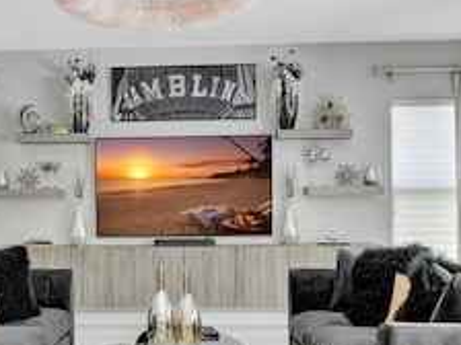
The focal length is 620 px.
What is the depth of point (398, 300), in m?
3.572
